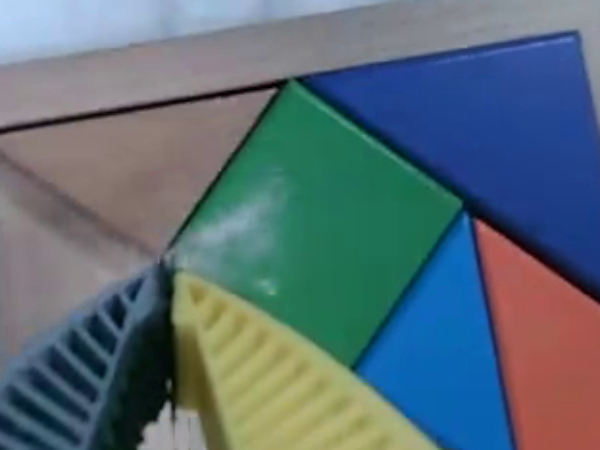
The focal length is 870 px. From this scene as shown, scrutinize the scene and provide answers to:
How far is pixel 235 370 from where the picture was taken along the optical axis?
10.7cm

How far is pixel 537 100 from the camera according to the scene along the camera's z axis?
13.5 centimetres

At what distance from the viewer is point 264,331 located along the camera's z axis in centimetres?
11.4

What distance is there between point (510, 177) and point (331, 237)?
0.093ft

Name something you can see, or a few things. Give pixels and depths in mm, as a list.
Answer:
- light blue triangle (445, 354): 134 mm
- dark blue triangle (491, 141): 134 mm
- square wooden tray (262, 54): 130 mm
- orange parallelogram (570, 408): 138 mm
- green square (316, 218): 130 mm

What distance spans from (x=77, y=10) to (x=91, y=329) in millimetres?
52

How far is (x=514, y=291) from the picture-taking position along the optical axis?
0.135 meters

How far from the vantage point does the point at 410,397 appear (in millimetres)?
134

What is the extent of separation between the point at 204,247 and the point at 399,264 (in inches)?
1.13

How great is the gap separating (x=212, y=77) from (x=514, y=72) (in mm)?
45

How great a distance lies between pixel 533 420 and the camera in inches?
5.39

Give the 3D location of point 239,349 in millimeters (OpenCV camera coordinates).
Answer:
(-8, 15, 111)

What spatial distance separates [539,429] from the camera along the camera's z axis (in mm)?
137

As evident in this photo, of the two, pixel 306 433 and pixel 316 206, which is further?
pixel 316 206

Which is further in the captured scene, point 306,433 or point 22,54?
point 22,54

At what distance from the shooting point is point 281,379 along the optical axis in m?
0.106

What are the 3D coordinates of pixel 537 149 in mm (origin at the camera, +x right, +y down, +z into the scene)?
(35, -12, 136)
